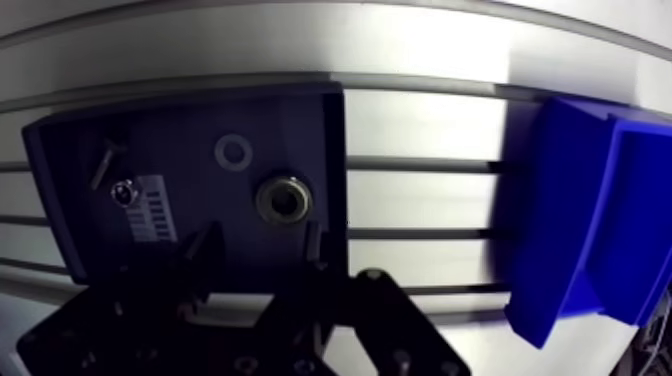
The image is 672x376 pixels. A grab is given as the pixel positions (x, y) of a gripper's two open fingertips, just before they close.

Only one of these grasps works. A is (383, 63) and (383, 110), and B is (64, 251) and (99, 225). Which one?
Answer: B

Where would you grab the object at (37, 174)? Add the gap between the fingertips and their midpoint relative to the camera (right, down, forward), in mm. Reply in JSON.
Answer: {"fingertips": [[161, 78], [167, 121]], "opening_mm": 26, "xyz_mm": [-98, -57, 203]}

